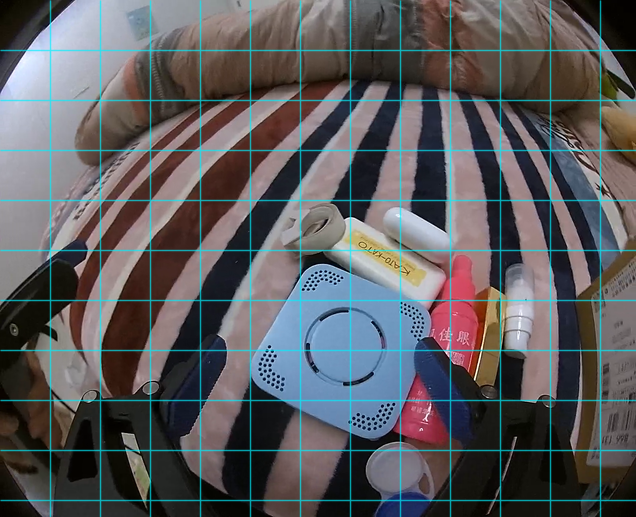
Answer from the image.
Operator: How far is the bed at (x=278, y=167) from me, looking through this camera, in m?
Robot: About 0.250 m.
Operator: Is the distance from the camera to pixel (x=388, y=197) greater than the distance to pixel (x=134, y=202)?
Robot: nope
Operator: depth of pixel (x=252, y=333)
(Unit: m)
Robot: Pixel (x=252, y=333) sits about 0.156 m away.
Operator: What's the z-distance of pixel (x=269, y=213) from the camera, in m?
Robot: 0.213 m.
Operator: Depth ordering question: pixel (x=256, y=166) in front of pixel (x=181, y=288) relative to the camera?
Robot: nope
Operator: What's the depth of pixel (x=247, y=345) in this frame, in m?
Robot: Maybe 0.152 m.
